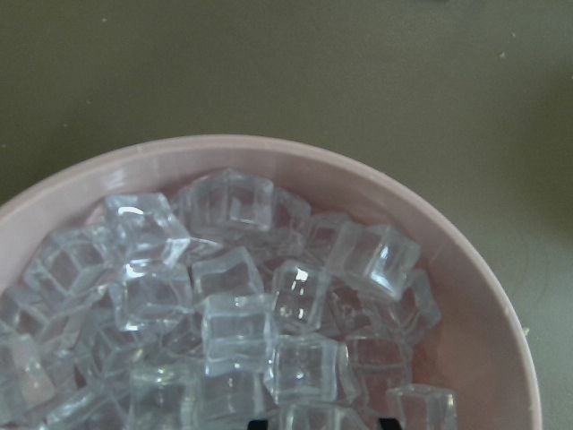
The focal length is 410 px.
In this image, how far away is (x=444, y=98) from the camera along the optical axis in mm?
224

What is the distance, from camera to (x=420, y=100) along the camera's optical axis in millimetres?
222

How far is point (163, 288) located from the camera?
5.94 inches

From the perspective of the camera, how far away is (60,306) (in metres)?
0.142

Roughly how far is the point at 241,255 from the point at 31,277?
7.0cm

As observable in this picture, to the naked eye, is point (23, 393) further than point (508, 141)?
No

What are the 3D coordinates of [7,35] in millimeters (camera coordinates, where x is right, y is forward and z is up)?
(-131, 192, 83)

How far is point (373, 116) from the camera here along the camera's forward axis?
21.9 cm

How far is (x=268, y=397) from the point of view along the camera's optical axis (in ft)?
0.517

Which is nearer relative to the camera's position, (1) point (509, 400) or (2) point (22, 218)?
(2) point (22, 218)

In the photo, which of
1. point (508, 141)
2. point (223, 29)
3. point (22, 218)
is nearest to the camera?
point (22, 218)

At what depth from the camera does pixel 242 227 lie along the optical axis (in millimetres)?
148

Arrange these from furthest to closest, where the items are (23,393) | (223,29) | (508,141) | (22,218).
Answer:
1. (508,141)
2. (223,29)
3. (23,393)
4. (22,218)

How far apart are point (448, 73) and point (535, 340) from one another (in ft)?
0.531

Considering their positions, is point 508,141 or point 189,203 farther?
point 508,141

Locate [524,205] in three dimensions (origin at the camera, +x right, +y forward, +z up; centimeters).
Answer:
(13.4, 23.5, 0.5)

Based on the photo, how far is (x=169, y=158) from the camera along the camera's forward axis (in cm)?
11.6

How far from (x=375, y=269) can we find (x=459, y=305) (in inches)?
1.22

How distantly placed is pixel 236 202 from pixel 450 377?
0.359ft

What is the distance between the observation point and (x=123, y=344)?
0.153 metres

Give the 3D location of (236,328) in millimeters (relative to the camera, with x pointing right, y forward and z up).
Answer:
(-19, 156, -43)

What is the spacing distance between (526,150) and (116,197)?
21.7cm

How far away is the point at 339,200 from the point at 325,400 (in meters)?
0.081
